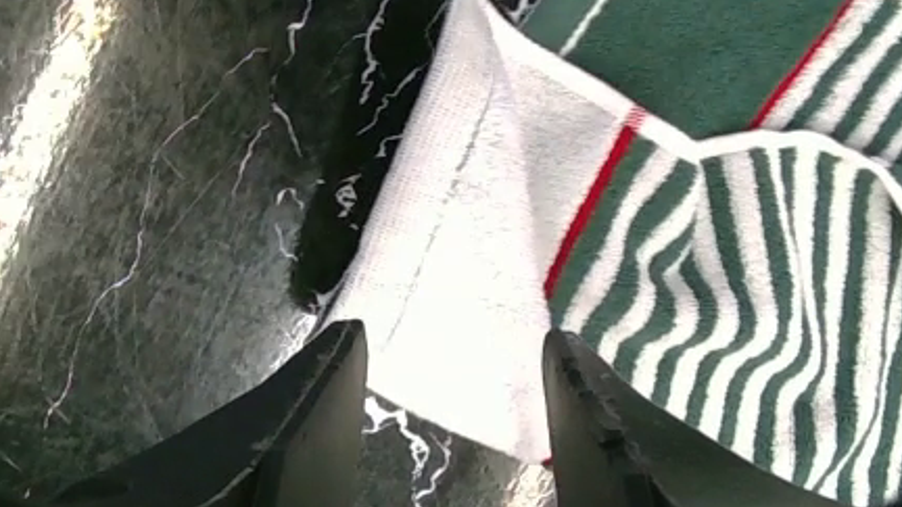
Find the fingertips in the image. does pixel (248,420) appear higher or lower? lower
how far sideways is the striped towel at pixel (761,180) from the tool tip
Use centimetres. 9.9 right
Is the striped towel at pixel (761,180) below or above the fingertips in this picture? above
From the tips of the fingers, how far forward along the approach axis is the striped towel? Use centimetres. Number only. 10.7
